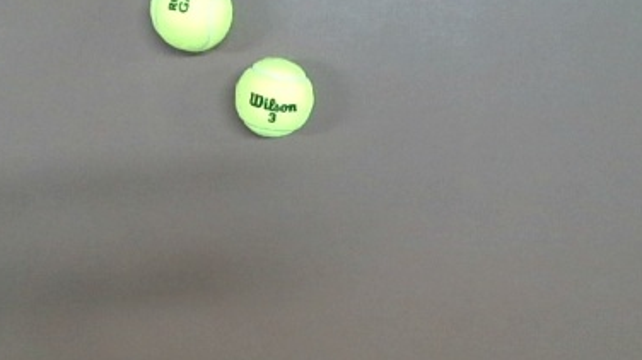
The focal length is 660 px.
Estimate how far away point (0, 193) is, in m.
0.63
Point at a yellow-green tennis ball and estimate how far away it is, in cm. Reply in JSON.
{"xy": [193, 4], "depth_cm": 52.7}
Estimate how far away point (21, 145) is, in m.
0.62
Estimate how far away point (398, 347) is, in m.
0.66
